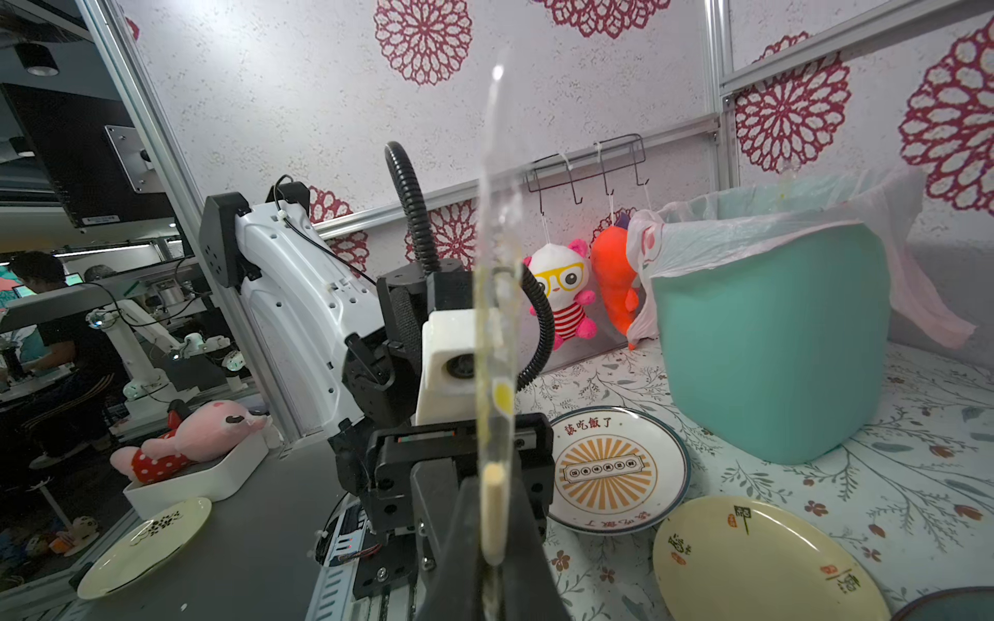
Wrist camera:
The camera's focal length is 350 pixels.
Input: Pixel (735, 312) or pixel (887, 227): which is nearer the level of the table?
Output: It's pixel (735, 312).
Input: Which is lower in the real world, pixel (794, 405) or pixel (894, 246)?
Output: Pixel (794, 405) is lower.
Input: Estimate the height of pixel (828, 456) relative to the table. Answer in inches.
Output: Its height is 0.0 in.
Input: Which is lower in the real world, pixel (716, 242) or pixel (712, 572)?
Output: It's pixel (712, 572).
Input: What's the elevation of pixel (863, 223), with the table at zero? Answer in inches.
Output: Its height is 9.6 in.
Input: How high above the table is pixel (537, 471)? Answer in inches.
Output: Its height is 8.4 in.
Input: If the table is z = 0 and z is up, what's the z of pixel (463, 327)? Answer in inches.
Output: Its height is 11.8 in.
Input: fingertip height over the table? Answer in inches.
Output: I'd estimate 10.6 in.
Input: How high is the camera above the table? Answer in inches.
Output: It's 13.5 in up.
